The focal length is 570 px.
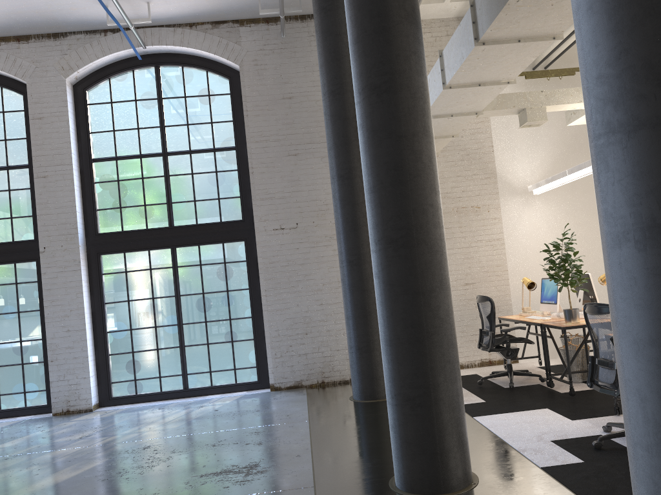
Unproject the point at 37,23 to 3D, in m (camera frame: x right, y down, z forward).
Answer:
(-4.05, -3.22, 7.90)

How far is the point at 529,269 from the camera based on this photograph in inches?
332

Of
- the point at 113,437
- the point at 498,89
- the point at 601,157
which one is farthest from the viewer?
the point at 113,437

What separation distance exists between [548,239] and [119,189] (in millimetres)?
6389

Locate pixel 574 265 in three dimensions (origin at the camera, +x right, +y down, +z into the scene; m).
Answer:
(2.57, 0.10, 6.04)

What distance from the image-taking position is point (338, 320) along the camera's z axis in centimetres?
823

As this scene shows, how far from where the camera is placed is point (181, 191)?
335 inches

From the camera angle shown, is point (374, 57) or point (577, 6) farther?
point (374, 57)

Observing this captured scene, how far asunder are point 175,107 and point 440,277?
6132 mm

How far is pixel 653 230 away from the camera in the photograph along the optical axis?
2.85 feet

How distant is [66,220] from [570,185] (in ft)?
24.1

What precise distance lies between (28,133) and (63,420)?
416 centimetres

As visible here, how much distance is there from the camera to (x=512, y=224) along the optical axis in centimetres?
844

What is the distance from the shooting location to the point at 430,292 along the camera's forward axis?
377 cm

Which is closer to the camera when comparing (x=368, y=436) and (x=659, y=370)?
(x=659, y=370)

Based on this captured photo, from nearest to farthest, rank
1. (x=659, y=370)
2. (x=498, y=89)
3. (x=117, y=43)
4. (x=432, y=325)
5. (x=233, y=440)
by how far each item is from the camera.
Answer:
(x=659, y=370)
(x=432, y=325)
(x=498, y=89)
(x=233, y=440)
(x=117, y=43)

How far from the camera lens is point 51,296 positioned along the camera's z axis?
802 centimetres

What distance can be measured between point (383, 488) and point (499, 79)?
11.2 ft

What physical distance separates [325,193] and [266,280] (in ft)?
5.00

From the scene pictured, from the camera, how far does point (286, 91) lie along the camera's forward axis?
8364 millimetres

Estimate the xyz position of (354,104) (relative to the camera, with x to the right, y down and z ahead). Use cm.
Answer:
(29, -186, 697)

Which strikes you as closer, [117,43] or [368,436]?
[368,436]

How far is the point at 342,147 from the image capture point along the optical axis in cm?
694
